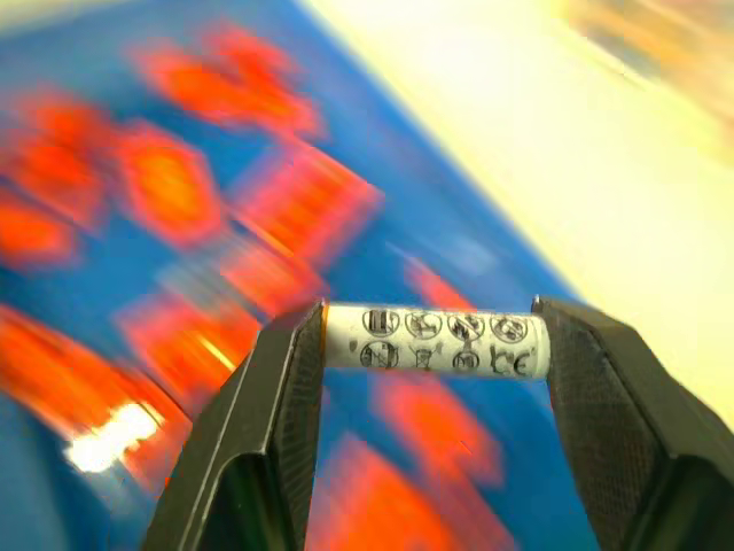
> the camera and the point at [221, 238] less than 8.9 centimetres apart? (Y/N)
N
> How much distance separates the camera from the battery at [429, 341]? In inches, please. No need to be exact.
4 inches
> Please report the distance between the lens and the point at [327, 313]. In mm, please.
95 millimetres
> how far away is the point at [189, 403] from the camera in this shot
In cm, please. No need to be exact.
16 centimetres
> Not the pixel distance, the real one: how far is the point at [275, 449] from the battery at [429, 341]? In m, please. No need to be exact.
0.04 metres
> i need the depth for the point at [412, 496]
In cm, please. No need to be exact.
14 centimetres
